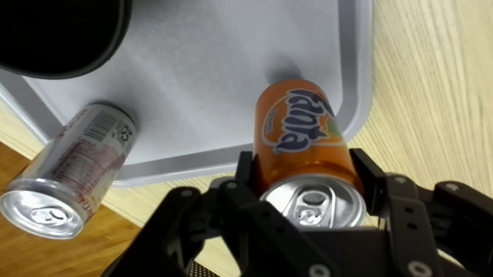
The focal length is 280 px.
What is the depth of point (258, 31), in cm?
21.3
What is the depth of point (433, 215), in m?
0.115
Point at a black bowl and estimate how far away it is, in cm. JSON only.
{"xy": [62, 35], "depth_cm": 19.1}
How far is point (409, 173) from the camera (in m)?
0.305
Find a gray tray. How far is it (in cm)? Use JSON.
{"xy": [206, 51], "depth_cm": 22.5}
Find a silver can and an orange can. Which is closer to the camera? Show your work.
Silver can: pixel (50, 201), depth ≈ 18.3 cm
Orange can: pixel (309, 183), depth ≈ 13.1 cm
Depths: 13.1 < 18.3
Closer to the camera: orange can
